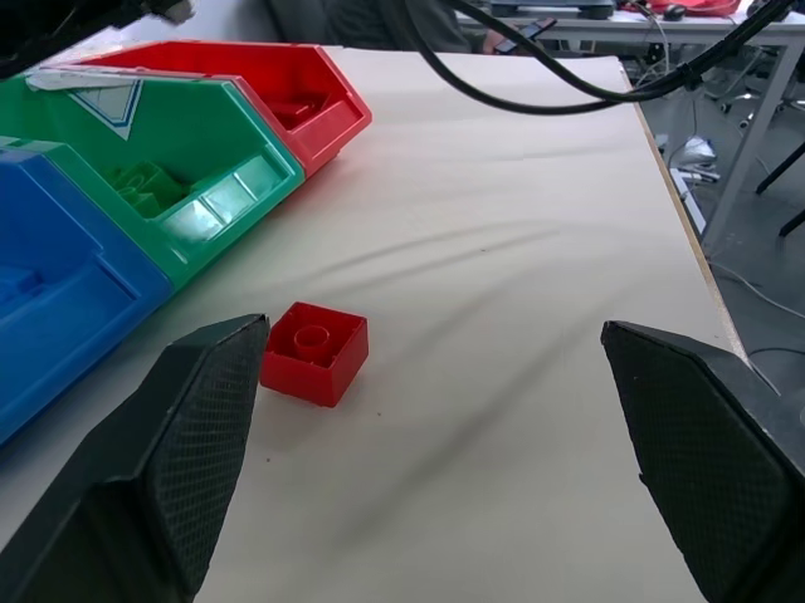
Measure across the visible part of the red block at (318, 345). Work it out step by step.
Physical size ≈ 3.5 cm
Opposite edges: (304, 399), (328, 309)
Size in the image = √((328 − 304)² + (399 − 309)²) = 93 px
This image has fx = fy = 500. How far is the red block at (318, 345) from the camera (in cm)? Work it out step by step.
Depth = focal length × physical size ÷ size in the image = 500 × 3.5 ÷ 93 = 18.8 cm
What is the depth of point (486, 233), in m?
0.279
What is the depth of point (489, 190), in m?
0.324
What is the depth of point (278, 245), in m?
0.273
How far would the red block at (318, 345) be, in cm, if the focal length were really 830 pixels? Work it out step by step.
Depth = focal length × physical size ÷ size in the image = 830 × 3.5 ÷ 93 = 31.2 cm
